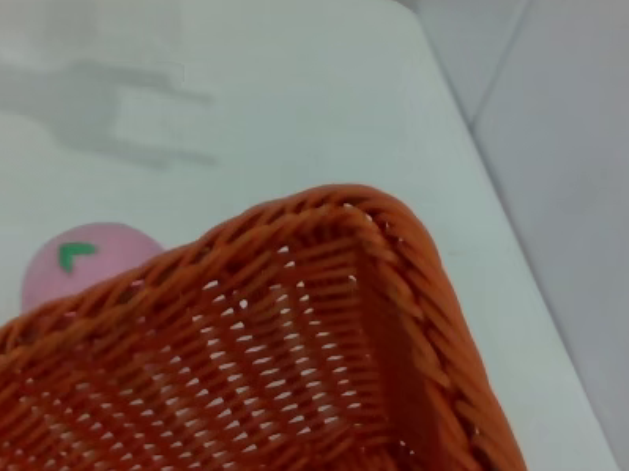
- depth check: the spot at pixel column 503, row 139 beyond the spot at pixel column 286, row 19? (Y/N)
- N
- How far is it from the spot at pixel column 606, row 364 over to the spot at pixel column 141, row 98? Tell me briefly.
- My estimate is 12.0 inches.
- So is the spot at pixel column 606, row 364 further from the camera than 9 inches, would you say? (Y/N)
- Y
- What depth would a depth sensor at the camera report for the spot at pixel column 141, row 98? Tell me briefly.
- I'd estimate 22.6 inches.
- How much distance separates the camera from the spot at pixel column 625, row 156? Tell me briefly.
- Depth: 18.2 inches.
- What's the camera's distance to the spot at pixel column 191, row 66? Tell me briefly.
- 24.3 inches.
